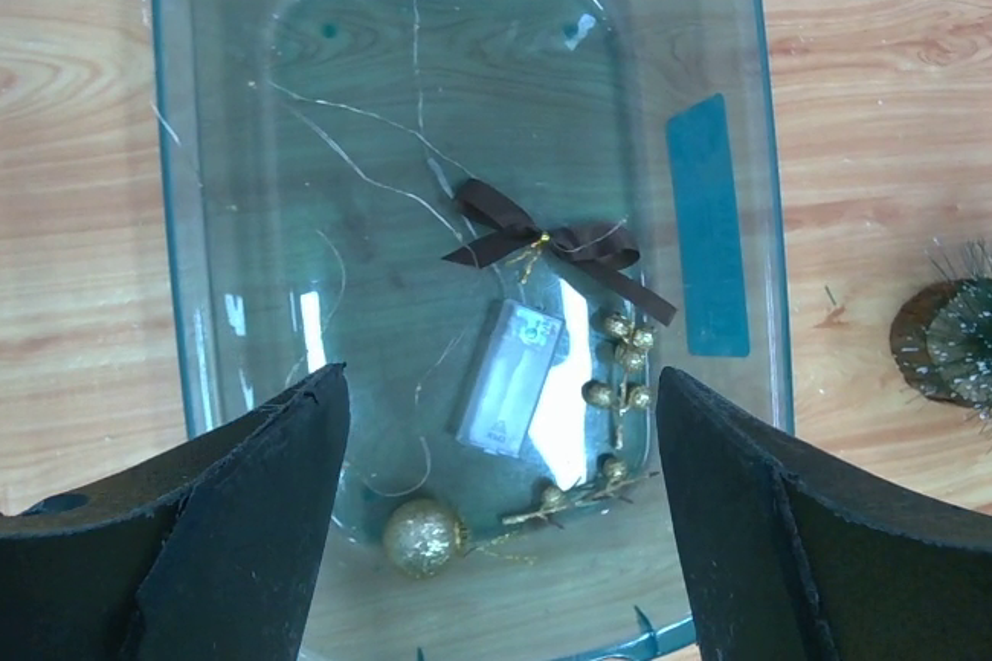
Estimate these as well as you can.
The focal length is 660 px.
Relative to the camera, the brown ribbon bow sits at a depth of 14 inches.
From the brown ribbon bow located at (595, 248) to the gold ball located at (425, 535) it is 7 inches.
